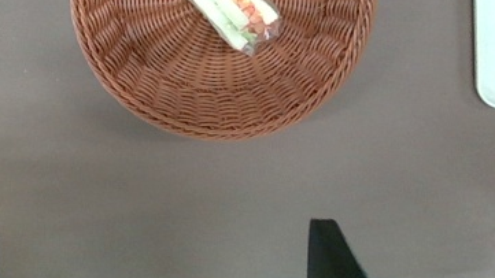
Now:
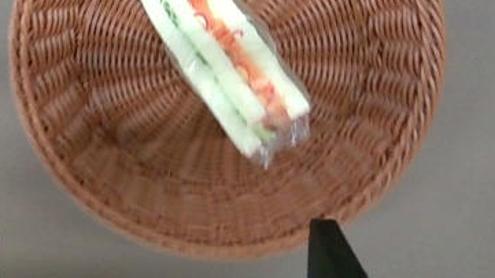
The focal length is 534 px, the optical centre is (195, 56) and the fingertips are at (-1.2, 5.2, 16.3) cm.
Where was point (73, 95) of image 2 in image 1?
[114, 27]
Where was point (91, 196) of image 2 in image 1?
[131, 98]
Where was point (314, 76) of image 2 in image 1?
[287, 6]
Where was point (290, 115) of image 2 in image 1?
[265, 22]
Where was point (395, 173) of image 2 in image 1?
[347, 70]
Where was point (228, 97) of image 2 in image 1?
[224, 14]
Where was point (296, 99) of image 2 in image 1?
[269, 12]
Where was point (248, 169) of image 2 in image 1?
[243, 75]
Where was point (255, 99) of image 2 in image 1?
[242, 13]
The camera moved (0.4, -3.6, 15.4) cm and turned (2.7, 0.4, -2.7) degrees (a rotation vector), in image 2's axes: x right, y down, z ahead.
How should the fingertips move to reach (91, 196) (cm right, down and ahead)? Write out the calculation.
Same point in image 1: (131, 98)
Lens distortion: small
Without the rotation = (131, 98) rotated by (-2.7, -0.4, 2.7) degrees = (124, 120)
Parallax in y = 120 - 196 = -76 px
Pixels from centre = 120 - 56 = 64 px
Depth = (focal length · move down - pixels from centre · move ahead) / parallax = (534 · (-3.6) - 64 · 15.4) / (-76) = (-1922.4 - 985.6) / (-76) = -2908 / (-76) = 38.3 cm
Right of the camera = (x - centre x) · depth / focal length = (91 - 195) · 38.3 / 534 = -7.5 cm
Down from the camera = (y - centre y) · depth / focal length = (196 - 56) · 38.3 / 534 = 10.0 cm
Offset = (right, down, depth) - fingertips = (-7.5, 10.0, 38.3) - (-1.2, 5.2, 16.3) = (-6.3, 4.8, 22.0) cm
Between the fingers? no
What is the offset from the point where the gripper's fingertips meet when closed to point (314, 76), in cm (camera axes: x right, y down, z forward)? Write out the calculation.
Same point in image 1: (287, 6)
Lens distortion: small
Without the rotation = (287, 6) rotated by (-2.7, -0.4, 2.7) degrees = (285, 36)
Parallax in y = 36 - 76 = -40 px
Pixels from centre = 36 - 56 = -20 px
Depth = (focal length · move down - pixels from centre · move ahead) / parallax = (534 · (-3.6) - (-20) · 15.4) / (-40) = (-1922.4 - (-308)) / (-40) = -1614.4 / (-40) = 40.4 cm
Right of the camera = (x - centre x) · depth / focal length = (314 - 195) · 40.4 / 534 = 9.0 cm
Down from the camera = (y - centre y) · depth / focal length = (76 - 56) · 40.4 / 534 = 1.5 cm
Offset = (right, down, depth) - fingertips = (9.0, 1.5, 40.4) - (-1.2, 5.2, 16.3) = (10.2, -3.7, 24.1) cm
Between the fingers? no
